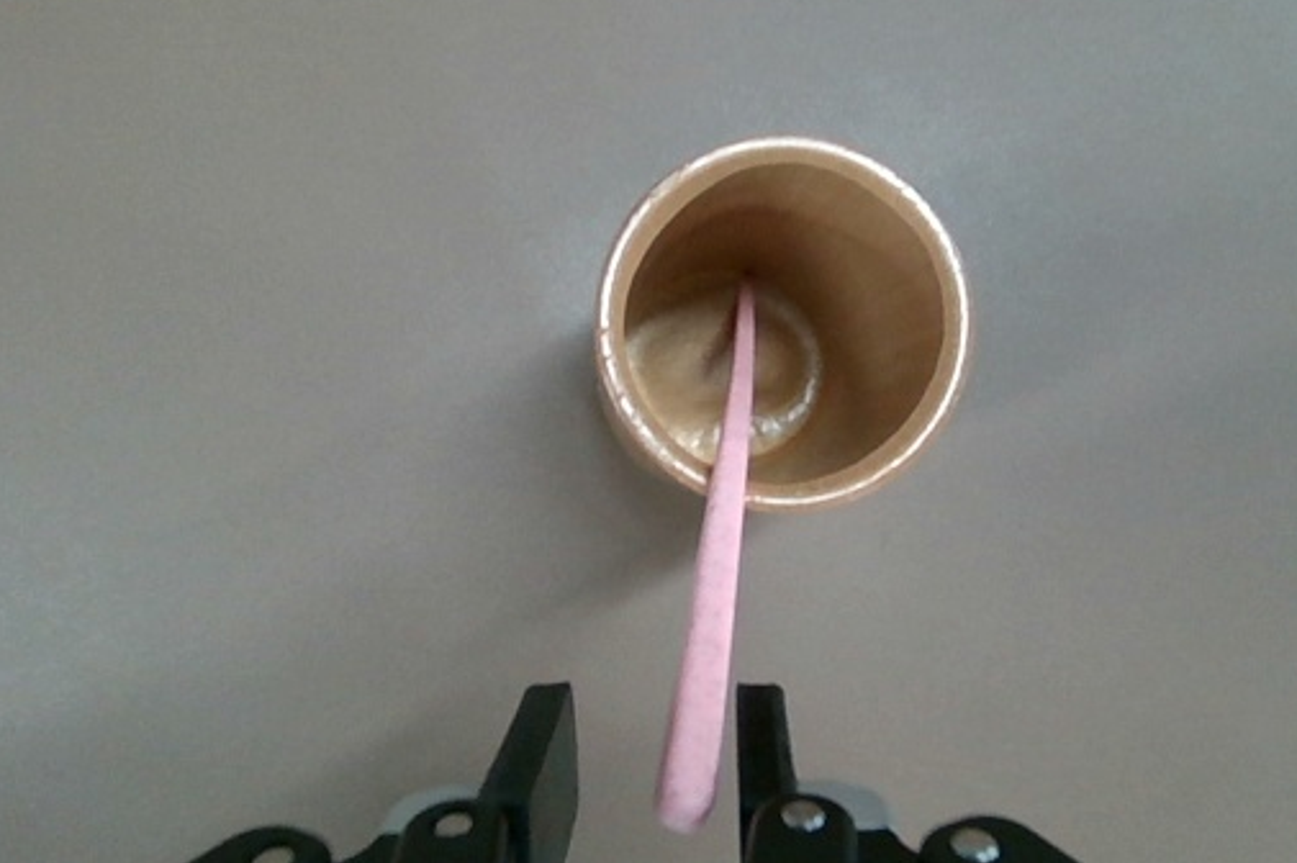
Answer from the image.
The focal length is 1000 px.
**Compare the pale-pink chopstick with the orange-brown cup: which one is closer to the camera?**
The pale-pink chopstick

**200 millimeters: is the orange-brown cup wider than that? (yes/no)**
No

